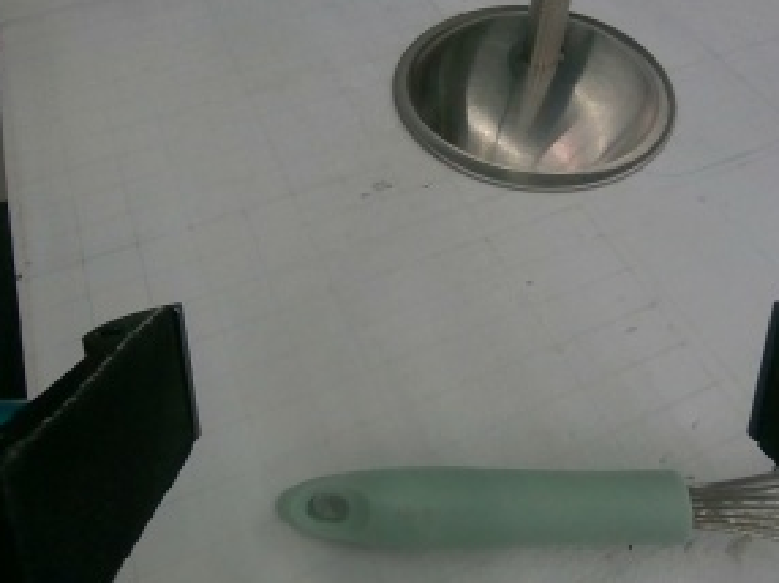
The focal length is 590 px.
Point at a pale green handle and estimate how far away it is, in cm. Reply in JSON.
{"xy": [393, 508], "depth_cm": 17.7}
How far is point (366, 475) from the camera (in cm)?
18.4
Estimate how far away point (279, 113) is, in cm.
30.3
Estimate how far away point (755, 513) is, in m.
0.192
